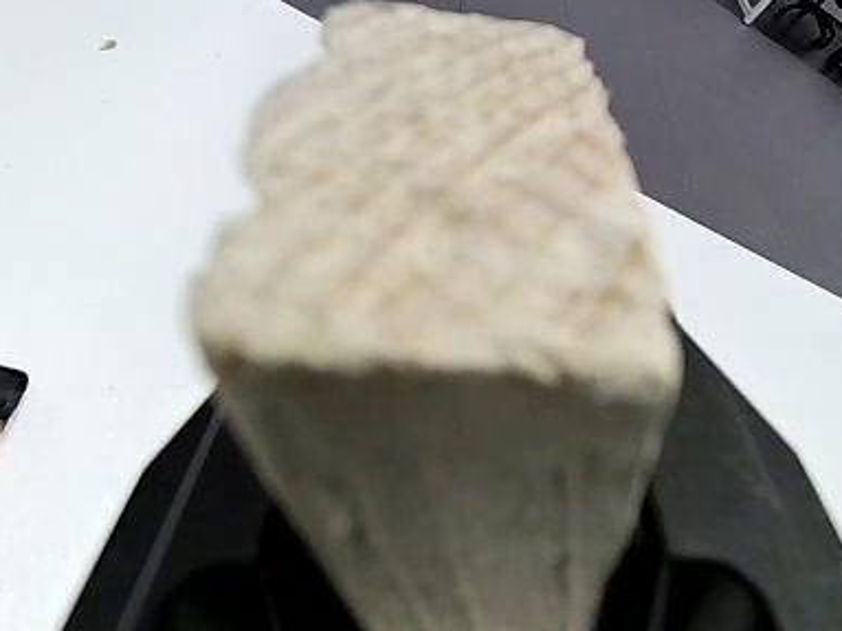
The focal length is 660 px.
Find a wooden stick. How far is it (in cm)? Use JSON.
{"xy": [431, 319], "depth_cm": 4.6}
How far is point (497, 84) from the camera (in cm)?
6.3
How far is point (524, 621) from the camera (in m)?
0.060
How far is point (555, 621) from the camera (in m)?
0.061
